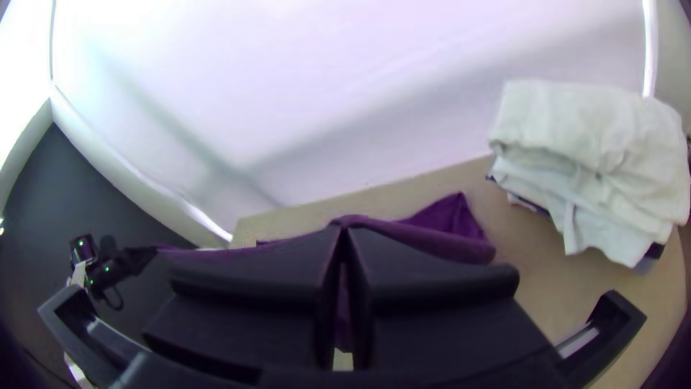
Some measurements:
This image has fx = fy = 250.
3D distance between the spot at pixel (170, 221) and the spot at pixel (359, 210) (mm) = 1371
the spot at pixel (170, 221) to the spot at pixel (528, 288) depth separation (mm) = 1014
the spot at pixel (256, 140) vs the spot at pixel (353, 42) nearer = spot at pixel (353, 42)
